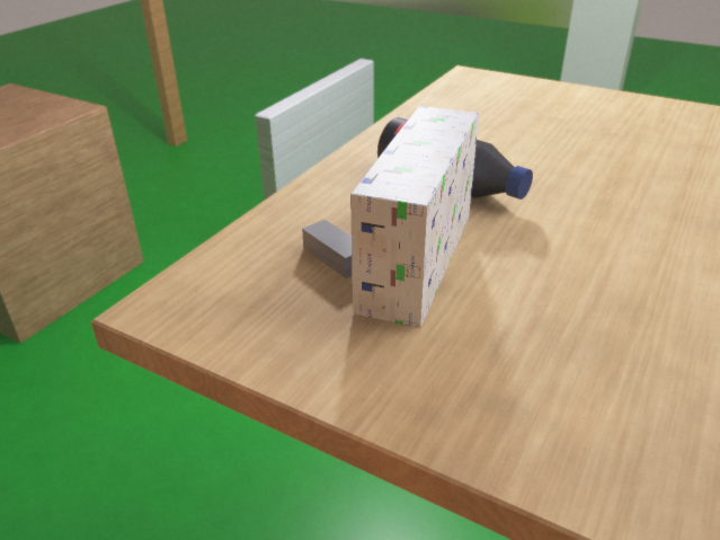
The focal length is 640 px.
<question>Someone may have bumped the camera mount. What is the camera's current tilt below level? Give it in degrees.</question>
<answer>35°</answer>
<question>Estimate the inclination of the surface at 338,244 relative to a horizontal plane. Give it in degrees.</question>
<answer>1°</answer>
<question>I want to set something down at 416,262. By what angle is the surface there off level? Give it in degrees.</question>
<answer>90°</answer>
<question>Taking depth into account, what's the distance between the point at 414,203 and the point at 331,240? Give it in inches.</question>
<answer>5 in</answer>
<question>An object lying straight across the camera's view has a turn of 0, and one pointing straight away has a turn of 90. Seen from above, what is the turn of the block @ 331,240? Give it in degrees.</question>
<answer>51°</answer>
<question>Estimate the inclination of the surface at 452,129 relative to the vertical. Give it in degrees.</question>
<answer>90°</answer>
